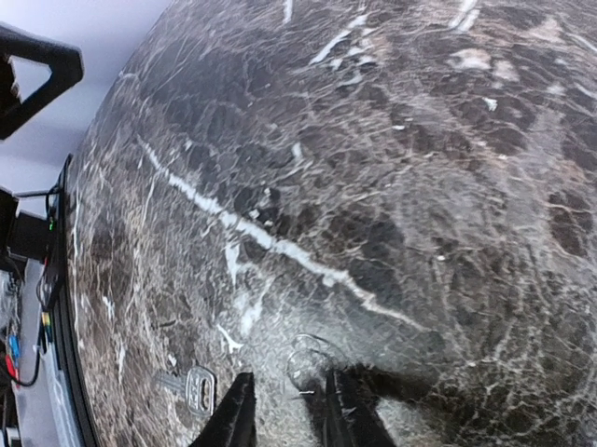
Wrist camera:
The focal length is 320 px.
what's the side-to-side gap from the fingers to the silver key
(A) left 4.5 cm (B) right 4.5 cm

(A)

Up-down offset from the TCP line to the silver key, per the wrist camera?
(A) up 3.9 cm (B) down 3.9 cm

(B)

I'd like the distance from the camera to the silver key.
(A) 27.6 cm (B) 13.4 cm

(B)

